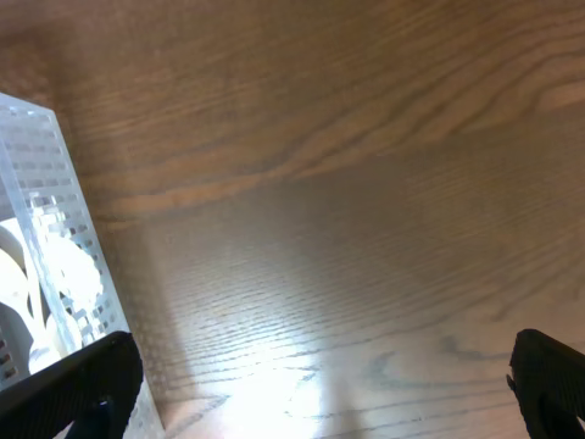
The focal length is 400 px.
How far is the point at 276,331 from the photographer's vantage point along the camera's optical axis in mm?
370

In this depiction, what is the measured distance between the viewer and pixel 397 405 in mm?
376

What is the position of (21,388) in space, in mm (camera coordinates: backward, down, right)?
(-68, 28, -45)

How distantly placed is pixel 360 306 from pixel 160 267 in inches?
7.31

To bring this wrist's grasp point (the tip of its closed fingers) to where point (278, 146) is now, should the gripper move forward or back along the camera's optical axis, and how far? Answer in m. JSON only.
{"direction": "forward", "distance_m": 0.252}

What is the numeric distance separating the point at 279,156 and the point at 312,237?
0.253 ft

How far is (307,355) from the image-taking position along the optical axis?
1.222 feet

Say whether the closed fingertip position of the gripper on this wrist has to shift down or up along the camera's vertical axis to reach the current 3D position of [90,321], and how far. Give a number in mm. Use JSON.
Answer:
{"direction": "down", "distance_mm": 47}

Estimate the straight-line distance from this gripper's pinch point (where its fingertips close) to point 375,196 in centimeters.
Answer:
26.9

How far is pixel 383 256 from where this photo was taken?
356mm

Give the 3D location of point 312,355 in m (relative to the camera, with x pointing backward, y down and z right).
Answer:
(-0.372, 0.128, 0.020)

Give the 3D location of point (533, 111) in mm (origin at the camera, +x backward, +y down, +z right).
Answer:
(-332, -95, 212)

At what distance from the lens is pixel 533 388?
0.273ft

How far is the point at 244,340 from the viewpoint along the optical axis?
1.224 feet

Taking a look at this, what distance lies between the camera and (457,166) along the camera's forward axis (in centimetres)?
34.2

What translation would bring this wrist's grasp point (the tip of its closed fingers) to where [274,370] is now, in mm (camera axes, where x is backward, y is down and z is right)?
(-281, 108, -22)

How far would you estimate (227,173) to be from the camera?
1.154 ft

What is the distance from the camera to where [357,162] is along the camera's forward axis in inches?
13.59

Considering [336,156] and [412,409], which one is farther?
[412,409]

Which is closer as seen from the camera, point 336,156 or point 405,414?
point 336,156

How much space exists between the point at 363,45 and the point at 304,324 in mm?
253

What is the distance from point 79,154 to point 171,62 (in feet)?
0.370

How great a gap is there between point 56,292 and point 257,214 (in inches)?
6.31

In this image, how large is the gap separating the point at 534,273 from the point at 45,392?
15.35 inches

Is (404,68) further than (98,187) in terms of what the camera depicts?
No
